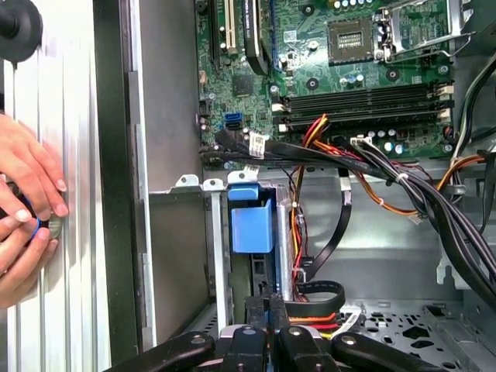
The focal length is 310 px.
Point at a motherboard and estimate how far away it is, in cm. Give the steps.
Location: (283, 62)
Opposite edges: (198, 79), (451, 79)
Size in pixels = 451 − 198 = 253 px
Physical size ≈ 24.3 cm
Depth = focal length × physical size ÷ size in pixels = 310 × 24.3 ÷ 253 = 29.8 cm
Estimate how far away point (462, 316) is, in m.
0.28
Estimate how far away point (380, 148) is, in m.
0.29
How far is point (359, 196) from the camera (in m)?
0.31
